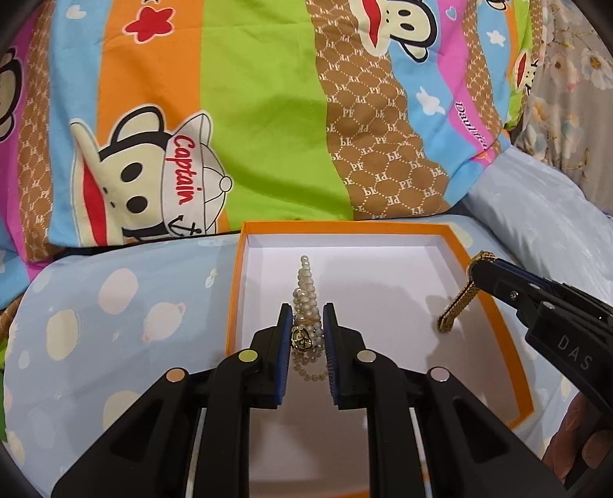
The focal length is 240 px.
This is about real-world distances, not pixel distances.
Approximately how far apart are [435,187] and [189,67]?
1.108 ft

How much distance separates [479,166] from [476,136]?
0.296 feet

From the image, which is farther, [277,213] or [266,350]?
[277,213]

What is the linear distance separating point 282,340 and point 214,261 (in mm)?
138

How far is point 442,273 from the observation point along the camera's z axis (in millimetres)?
214

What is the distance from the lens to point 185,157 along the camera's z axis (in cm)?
23.6

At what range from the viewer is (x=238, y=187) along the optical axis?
0.858 ft

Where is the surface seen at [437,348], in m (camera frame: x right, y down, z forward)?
(0.103, 0.079, 0.157)

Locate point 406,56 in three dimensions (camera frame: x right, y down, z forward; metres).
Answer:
(0.173, -0.331, 0.288)

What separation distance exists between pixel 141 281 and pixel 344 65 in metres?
0.359

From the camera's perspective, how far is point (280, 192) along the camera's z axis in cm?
26.7

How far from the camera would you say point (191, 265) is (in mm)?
195

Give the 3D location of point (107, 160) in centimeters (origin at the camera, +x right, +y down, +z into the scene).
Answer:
(-21.2, -9.3, 17.7)

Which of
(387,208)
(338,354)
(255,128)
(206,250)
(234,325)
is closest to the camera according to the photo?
(338,354)

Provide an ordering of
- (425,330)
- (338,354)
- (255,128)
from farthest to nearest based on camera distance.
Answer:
(255,128) → (425,330) → (338,354)

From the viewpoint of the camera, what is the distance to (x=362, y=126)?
0.922 ft

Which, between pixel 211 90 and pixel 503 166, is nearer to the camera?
pixel 211 90

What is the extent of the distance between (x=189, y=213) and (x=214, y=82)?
155 mm

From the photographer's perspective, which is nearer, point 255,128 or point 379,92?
point 255,128

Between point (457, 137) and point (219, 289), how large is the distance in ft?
1.404

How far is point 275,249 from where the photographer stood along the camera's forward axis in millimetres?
217

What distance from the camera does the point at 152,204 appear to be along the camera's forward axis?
0.700ft

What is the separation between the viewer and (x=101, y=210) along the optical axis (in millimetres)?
206
